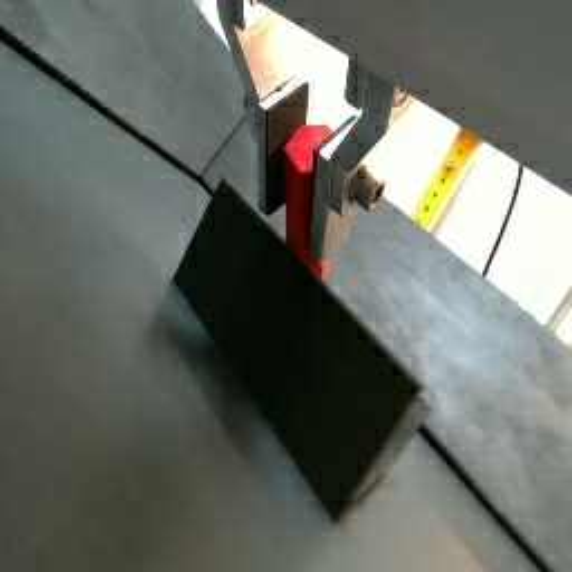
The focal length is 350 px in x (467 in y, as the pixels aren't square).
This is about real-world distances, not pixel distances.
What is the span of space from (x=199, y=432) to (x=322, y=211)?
0.068m

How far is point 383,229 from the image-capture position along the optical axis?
47.4 centimetres

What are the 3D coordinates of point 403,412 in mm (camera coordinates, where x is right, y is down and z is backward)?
(43, 32, -120)

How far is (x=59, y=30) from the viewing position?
0.344 m

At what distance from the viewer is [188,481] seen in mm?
93

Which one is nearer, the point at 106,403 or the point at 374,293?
the point at 106,403

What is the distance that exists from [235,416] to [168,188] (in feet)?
0.849

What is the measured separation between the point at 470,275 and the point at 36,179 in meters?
0.449

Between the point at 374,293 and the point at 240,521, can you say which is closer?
the point at 240,521

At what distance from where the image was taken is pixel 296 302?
0.482 ft

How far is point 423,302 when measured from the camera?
0.407 m

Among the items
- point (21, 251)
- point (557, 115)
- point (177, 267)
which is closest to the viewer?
point (557, 115)

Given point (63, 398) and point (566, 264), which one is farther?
point (566, 264)

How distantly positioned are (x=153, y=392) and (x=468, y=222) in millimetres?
534

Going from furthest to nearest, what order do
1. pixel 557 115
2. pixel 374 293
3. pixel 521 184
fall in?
pixel 521 184 → pixel 374 293 → pixel 557 115

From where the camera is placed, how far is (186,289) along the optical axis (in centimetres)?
18.0

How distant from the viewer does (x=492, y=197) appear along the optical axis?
0.515m

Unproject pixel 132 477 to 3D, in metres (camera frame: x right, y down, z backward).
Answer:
(-0.034, 0.033, -0.082)

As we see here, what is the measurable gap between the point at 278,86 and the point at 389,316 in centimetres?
30.5

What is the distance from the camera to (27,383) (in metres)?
0.080

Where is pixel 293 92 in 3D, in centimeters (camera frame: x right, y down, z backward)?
(0.6, -5.6, -13.2)

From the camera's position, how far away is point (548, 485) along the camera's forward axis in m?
0.301

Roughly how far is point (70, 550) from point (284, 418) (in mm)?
89
